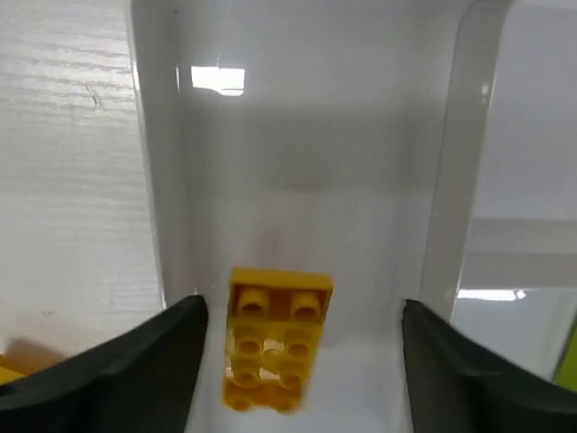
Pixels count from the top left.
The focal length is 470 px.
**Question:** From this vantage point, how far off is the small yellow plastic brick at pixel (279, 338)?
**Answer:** The small yellow plastic brick at pixel (279, 338) sits about 15.2 cm away.

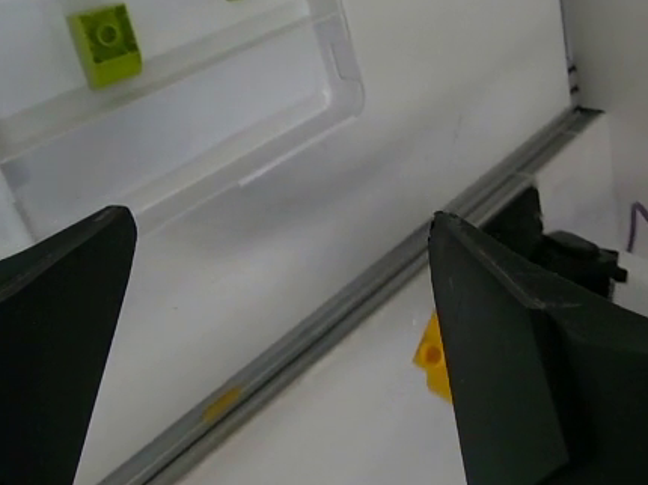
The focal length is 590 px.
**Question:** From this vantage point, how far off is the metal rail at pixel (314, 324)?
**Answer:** The metal rail at pixel (314, 324) sits about 53.4 cm away.

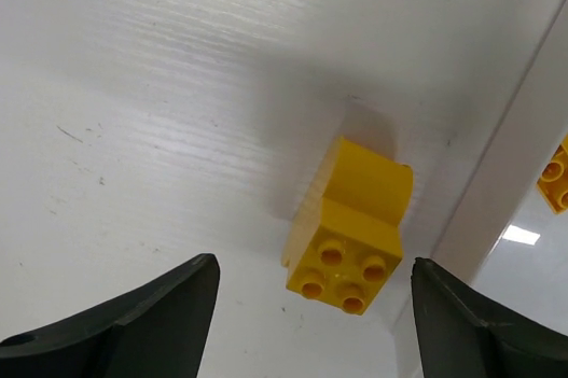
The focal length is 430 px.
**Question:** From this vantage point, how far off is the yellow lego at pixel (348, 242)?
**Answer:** The yellow lego at pixel (348, 242) sits about 14.5 cm away.

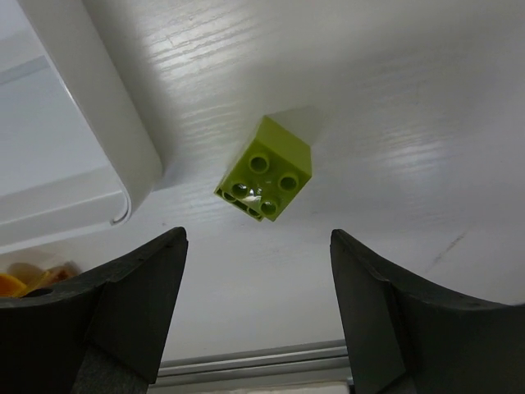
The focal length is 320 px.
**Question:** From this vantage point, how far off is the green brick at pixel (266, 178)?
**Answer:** The green brick at pixel (266, 178) sits about 14.8 cm away.

